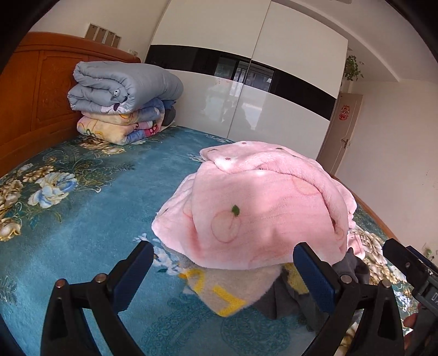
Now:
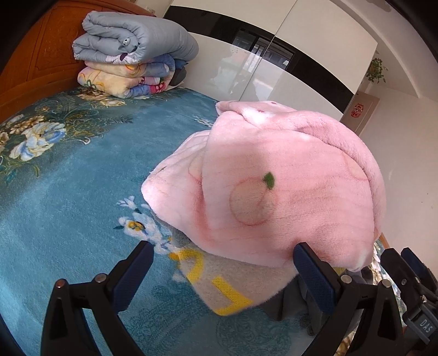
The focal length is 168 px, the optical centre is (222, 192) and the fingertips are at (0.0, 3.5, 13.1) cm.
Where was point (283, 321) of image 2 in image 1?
[280, 320]
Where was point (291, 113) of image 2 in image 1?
[249, 156]
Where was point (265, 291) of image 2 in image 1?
[252, 292]
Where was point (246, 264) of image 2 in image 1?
[229, 271]
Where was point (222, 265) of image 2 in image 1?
[217, 276]
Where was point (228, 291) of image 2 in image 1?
[225, 295]
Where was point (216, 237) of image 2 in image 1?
[206, 254]
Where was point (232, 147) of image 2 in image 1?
[209, 191]
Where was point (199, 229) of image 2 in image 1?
[194, 251]
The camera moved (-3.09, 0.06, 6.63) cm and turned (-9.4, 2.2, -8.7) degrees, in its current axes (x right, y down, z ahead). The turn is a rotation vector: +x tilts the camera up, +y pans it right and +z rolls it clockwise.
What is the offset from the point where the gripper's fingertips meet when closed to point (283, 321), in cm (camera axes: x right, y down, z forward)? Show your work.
Same point in image 1: (280, 320)
Lens distortion: large, but it has little effect on this depth
Corrected for the turn = (280, 320) rotated by (9.4, -2.2, 8.7) degrees = (252, 286)
Shift in y = 286 - 321 = -35 px
Pixels from centre = 286 - 192 = 94 px
Depth = (focal length * move down - pixels from centre * move ahead) / shift = (168 * 0.06 - 94 * 6.63) / (-35) = (10.08 - 623.22) / (-35) = -613.14 / (-35) = 17.5 cm
Right of the camera: about 8.8 cm
Down from the camera: about 18.5 cm
Offset = (right, down, depth) - fingertips = (8.8, 18.5, 17.5) - (0.0, 3.5, 13.1) = (8.8, 15.0, 4.4) cm
Between the fingers? no
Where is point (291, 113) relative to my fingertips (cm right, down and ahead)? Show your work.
Same point in image 1: (249, 156)
Lens distortion: too large to triangulate
Estimated depth: about 14.0 cm
Right of the camera: about 6.7 cm
Down from the camera: about -7.7 cm
Offset = (right, down, depth) - fingertips = (6.7, -7.7, 14.0) - (0.0, 3.5, 13.1) = (6.7, -11.2, 0.9) cm
Between the fingers? no
